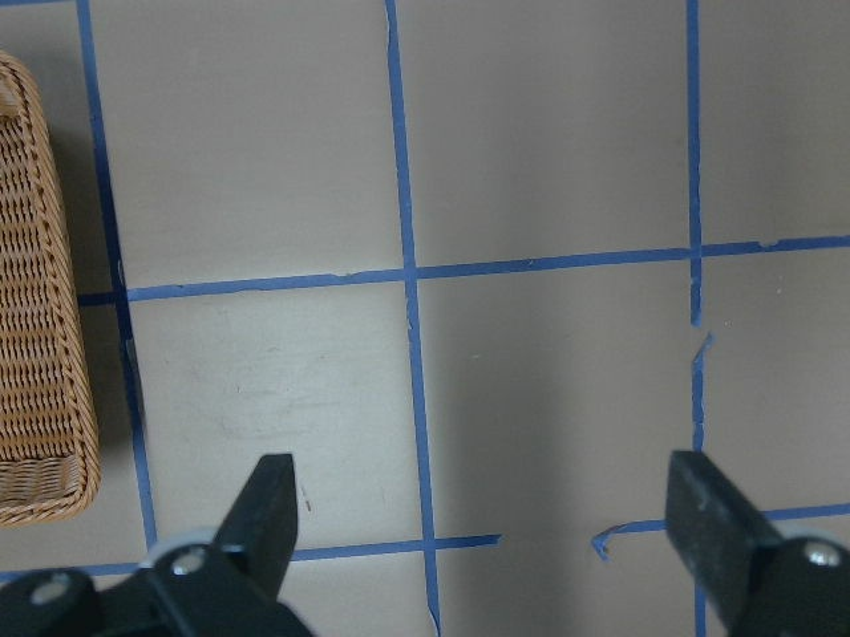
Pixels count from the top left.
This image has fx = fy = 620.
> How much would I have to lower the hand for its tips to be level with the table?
36.2 centimeters
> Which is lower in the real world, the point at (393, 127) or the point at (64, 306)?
the point at (393, 127)
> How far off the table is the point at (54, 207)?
6.5 centimeters
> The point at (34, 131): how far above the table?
6.9 centimeters
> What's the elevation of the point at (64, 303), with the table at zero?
6.8 centimeters
